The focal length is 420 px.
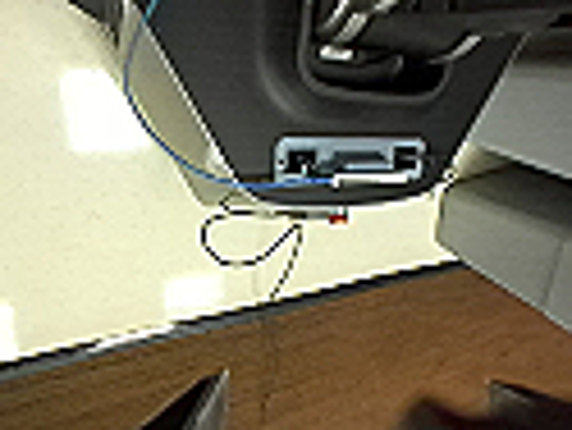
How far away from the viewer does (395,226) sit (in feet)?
3.58

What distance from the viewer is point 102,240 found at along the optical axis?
76.4 cm

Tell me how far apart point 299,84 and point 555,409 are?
0.38 metres

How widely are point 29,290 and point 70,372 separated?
0.19 metres

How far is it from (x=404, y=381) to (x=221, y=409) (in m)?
1.33

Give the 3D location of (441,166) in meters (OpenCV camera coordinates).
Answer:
(0.222, -0.069, 0.592)

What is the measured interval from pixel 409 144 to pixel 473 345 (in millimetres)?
1151

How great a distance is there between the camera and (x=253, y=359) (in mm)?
1021

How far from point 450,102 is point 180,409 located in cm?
56.2

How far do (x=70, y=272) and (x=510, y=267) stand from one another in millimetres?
965

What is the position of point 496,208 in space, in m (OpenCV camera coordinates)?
(0.515, -0.017, 1.013)

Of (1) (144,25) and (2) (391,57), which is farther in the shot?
(2) (391,57)

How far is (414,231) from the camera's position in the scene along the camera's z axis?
44.48 inches

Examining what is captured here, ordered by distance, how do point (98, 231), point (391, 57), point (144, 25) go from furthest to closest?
1. point (98, 231)
2. point (391, 57)
3. point (144, 25)

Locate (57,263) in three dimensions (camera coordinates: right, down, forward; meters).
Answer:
(-0.408, 0.086, 0.743)

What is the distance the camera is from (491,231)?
102.4cm

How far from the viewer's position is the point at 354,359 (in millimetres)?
1164

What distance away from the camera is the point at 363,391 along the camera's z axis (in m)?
1.23

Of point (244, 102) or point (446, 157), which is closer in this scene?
point (244, 102)

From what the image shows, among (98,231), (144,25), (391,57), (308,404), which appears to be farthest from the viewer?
(308,404)

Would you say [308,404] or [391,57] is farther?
[308,404]

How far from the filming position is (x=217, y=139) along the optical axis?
420mm

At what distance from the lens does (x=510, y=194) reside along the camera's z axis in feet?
3.42
